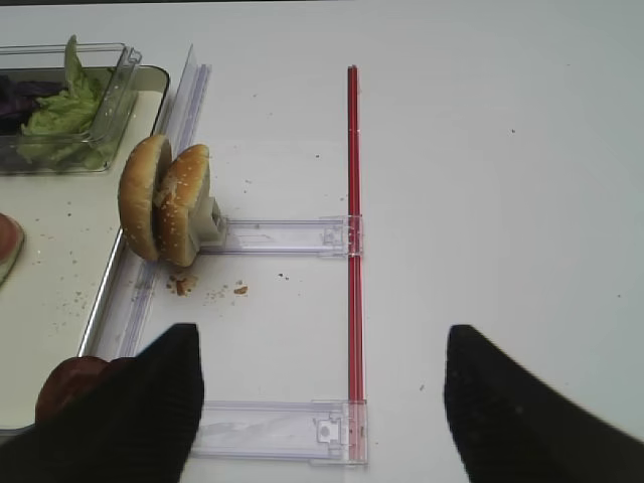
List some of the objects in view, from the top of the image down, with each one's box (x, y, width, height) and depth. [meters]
- green lettuce: [18, 35, 86, 134]; 0.476 m
- clear plastic container: [0, 43, 141, 132]; 0.503 m
- red rod: [348, 65, 16, 335]; 0.341 m
- beige tray: [0, 66, 169, 364]; 0.381 m
- purple vegetable: [0, 75, 63, 60]; 0.489 m
- dark red round object: [0, 213, 20, 51]; 0.394 m
- clear plastic rail: [200, 216, 162, 42]; 0.412 m
- dark red round object: [35, 356, 97, 68]; 0.278 m
- clear plastic rail: [191, 400, 176, 65]; 0.320 m

